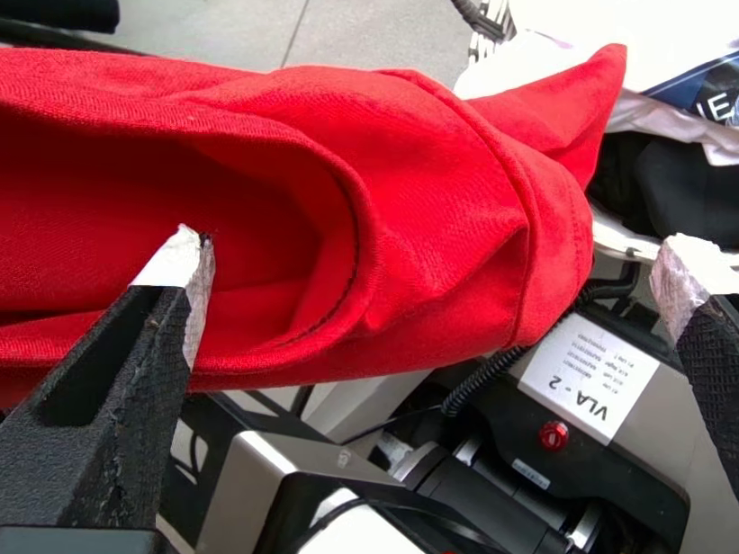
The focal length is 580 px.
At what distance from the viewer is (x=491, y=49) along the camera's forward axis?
51.7cm

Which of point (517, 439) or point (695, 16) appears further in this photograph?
point (517, 439)

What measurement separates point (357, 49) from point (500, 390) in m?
0.622

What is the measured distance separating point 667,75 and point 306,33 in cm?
72.4

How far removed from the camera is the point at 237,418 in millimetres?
455

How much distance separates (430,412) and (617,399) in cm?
20.0

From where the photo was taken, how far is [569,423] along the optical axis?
56.7cm

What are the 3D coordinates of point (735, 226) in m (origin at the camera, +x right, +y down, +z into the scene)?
(0.273, -0.038, 0.423)

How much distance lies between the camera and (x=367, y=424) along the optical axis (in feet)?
2.241

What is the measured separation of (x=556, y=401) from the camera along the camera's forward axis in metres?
0.570

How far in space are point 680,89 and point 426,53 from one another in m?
0.540

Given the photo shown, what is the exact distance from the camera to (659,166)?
45.3 centimetres

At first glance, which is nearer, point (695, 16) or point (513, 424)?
point (695, 16)

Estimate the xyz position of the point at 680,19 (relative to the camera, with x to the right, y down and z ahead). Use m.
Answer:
(0.232, -0.192, 0.424)

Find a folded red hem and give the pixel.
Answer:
(437, 261)

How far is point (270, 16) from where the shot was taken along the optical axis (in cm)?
103.9

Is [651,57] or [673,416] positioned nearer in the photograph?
[651,57]

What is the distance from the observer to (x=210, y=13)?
1.112 metres
